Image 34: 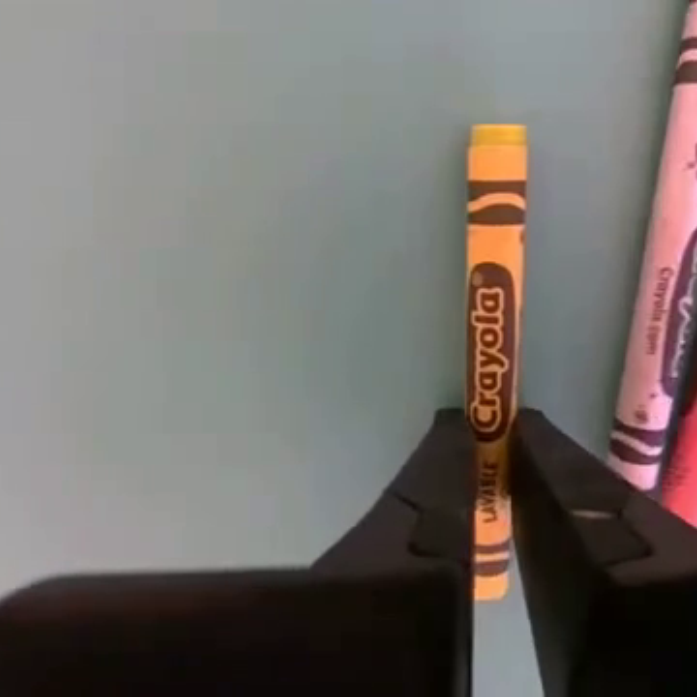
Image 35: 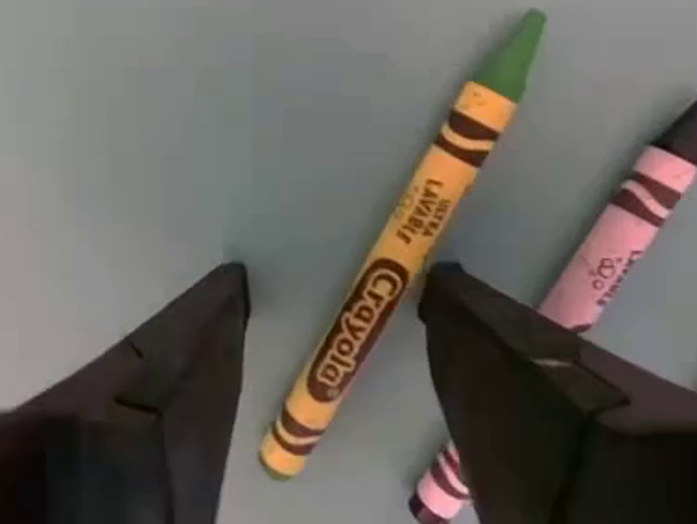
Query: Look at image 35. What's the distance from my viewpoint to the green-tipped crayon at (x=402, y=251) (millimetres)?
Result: around 97 mm
